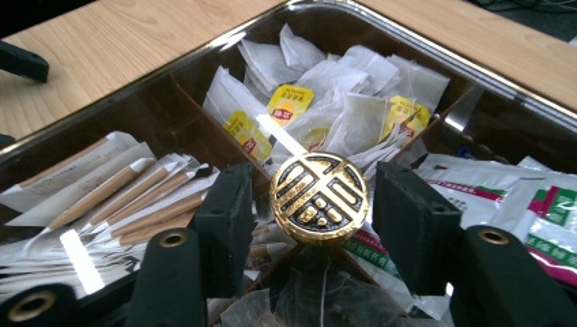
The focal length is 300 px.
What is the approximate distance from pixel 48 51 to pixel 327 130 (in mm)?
301

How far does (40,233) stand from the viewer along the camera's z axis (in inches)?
5.38

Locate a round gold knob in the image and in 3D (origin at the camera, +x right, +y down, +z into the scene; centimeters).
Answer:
[320,198], at (1.0, 1.1, 9.2)

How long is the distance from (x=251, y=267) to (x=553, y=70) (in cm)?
29.2

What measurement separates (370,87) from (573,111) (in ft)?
0.31

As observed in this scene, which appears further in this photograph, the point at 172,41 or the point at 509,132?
the point at 172,41

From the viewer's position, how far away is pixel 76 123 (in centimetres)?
15.3

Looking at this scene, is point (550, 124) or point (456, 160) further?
point (456, 160)

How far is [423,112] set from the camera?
0.16 meters

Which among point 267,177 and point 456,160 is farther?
point 456,160

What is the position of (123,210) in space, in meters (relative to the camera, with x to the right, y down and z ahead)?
(-0.081, 0.023, 0.145)

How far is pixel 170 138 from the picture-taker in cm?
19.0

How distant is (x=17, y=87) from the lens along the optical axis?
0.26 metres

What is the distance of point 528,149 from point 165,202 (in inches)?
7.65

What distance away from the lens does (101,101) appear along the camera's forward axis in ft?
0.52

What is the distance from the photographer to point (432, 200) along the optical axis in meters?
0.07

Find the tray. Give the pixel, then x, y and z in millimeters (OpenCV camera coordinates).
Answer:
(436, 52), at (86, -64, 170)

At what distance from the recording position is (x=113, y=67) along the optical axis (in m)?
0.27

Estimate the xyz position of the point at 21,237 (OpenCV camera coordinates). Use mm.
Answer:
(-124, 35, 137)
